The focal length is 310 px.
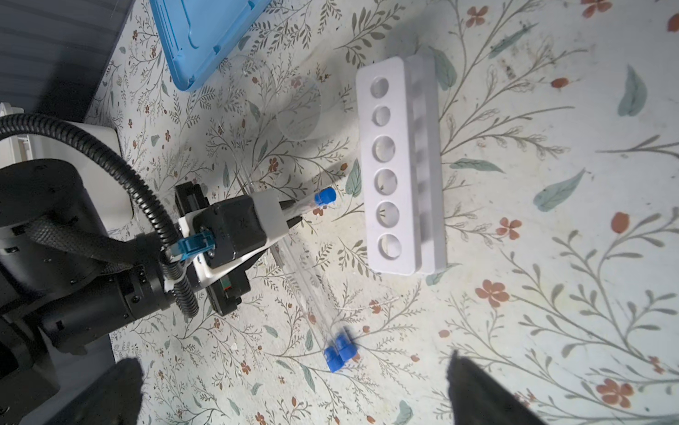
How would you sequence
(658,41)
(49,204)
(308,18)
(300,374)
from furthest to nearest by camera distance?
(300,374) → (308,18) → (658,41) → (49,204)

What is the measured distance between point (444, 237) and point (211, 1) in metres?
0.378

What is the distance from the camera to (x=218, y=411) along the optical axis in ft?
1.554

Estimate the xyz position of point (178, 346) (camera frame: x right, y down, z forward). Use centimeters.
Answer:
(-28.3, 21.9, 52.3)

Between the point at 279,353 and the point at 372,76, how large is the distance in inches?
12.34

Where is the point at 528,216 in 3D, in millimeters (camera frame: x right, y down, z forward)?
(124, 2, 230)

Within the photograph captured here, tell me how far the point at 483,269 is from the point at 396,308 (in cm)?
8.0

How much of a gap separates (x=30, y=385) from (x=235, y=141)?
11.26 inches

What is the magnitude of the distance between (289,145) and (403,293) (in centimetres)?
17.9

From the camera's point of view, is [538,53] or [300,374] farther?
[300,374]

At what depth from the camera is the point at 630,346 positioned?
21.3 cm

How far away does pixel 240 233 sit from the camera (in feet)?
0.543

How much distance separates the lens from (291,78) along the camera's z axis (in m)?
0.323

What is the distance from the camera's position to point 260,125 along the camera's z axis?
1.166ft

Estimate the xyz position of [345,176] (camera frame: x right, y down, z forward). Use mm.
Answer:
(3, -33, 303)

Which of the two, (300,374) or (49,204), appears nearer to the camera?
(49,204)

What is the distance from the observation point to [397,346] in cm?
29.6

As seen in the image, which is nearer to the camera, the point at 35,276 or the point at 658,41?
the point at 35,276

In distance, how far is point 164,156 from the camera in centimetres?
48.1

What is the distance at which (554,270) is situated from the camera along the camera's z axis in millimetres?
227

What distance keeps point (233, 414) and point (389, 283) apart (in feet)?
1.100

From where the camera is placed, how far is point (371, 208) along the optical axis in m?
0.237

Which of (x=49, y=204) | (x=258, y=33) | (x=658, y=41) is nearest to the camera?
(x=49, y=204)
